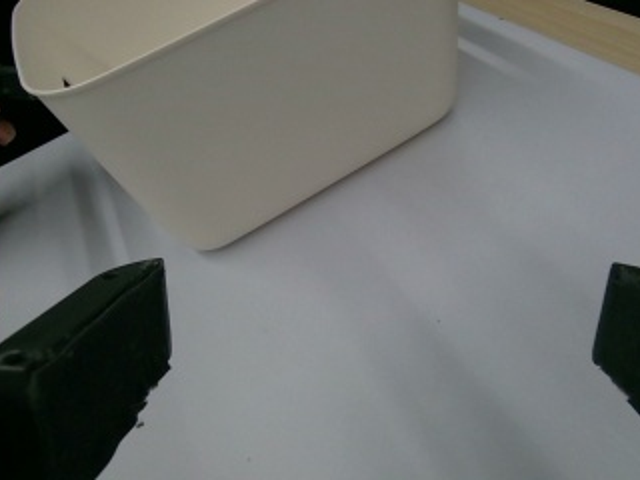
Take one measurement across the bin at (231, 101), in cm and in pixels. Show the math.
True size ≈ 23.2 cm
Opposite edges: (67, 125), (429, 125)
Apparent size = 429 − 67 = 362 px
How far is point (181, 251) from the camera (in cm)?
32.7
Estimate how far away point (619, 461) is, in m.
0.186
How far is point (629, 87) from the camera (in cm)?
31.6
